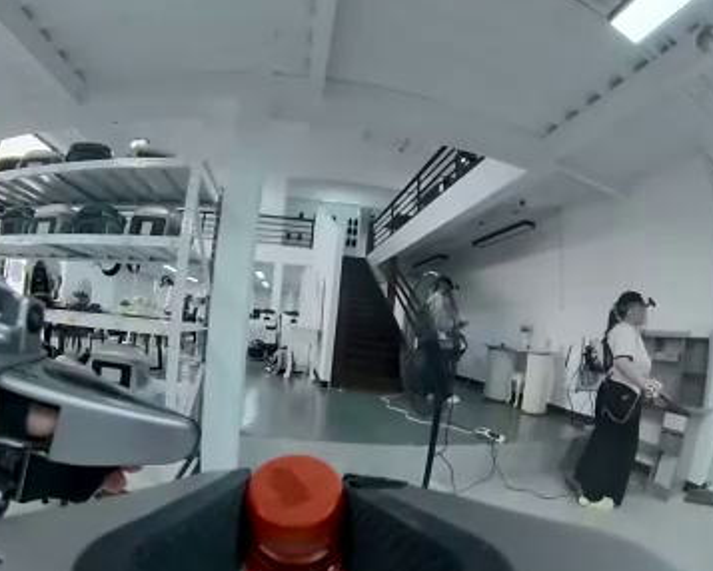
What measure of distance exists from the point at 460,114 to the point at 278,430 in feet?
9.471

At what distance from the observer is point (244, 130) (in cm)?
196.0

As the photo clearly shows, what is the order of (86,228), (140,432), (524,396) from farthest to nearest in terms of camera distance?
(524,396), (86,228), (140,432)

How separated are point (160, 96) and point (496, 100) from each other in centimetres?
258.3

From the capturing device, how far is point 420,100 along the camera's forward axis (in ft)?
7.491

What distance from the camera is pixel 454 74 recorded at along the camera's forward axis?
6.566ft

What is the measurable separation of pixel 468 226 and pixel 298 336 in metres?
3.239

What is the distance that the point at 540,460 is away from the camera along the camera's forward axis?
7.527 ft

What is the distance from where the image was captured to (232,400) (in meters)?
1.717

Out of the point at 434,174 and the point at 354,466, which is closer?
the point at 354,466

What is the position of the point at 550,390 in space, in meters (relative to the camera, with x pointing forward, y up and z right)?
(3.530, -1.256, 2.531)

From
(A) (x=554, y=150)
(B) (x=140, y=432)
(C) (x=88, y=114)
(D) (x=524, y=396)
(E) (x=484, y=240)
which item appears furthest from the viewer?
(E) (x=484, y=240)

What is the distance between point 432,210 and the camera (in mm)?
4758

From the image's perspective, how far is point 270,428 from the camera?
2.055 m

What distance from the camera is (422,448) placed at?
6.818 feet

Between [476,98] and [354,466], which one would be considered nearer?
[354,466]

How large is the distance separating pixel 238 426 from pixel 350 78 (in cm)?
262.6

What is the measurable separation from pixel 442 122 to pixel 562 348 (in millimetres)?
2992

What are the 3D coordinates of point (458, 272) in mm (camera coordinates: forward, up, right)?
(6040, 275, 2021)

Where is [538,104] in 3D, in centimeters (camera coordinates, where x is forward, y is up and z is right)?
(214.4, 143.0, 146.8)

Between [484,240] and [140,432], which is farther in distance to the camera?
[484,240]

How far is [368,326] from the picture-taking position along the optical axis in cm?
530.6

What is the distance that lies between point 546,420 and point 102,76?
5.347 m
